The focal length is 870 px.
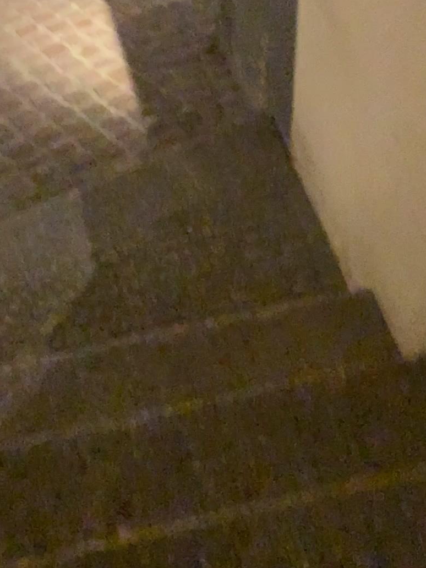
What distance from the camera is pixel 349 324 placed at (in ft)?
6.56

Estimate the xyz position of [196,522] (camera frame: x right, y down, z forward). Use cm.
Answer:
(-3, 38, 140)

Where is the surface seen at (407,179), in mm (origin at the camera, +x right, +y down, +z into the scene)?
(384, -207, 1728)

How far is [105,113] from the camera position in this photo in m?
3.11

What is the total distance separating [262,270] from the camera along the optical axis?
2356 mm

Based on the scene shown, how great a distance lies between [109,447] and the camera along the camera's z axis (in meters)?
1.66

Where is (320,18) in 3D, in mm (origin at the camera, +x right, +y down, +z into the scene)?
(264, -651, 2127)

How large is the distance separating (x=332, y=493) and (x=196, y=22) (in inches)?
102

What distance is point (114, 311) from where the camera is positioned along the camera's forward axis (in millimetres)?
2288

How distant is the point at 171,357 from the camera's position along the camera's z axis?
6.82 ft

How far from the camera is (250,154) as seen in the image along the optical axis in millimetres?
2754

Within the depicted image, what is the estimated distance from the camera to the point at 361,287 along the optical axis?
7.27 feet

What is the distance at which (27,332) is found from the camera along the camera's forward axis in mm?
2218
